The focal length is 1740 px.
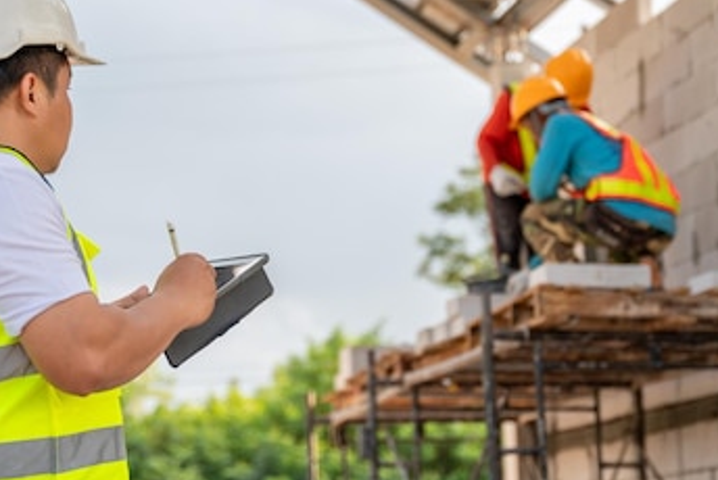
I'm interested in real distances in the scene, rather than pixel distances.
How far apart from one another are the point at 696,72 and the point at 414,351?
2.34 metres

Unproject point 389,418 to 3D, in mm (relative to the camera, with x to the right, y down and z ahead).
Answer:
(213, 1269, 12500)

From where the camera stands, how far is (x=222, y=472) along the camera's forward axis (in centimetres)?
2338

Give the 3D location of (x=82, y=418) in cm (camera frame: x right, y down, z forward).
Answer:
(-37, 24, 231)

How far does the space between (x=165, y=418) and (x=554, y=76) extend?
51.0 ft

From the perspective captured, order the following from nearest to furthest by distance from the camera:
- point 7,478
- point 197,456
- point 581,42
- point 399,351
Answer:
point 7,478 < point 399,351 < point 581,42 < point 197,456

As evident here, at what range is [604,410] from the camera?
11494 mm

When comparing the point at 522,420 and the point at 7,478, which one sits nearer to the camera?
the point at 7,478

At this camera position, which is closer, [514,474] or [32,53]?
[32,53]

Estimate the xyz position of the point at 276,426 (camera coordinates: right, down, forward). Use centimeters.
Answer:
(-117, 264, 2473)

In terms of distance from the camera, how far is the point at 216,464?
2348cm

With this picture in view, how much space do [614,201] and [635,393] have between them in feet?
7.74

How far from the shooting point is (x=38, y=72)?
96.4 inches

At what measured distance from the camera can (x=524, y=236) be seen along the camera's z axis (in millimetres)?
9672

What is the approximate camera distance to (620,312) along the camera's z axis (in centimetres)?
795

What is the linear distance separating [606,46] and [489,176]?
6.81ft

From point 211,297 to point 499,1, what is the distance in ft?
39.0

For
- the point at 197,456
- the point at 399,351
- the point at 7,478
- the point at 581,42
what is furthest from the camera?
the point at 197,456

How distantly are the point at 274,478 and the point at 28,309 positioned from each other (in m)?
21.2

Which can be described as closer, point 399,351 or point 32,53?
point 32,53

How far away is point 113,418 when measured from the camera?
2381 mm

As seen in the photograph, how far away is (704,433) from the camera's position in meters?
10.0

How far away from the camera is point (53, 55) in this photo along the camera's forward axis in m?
2.46
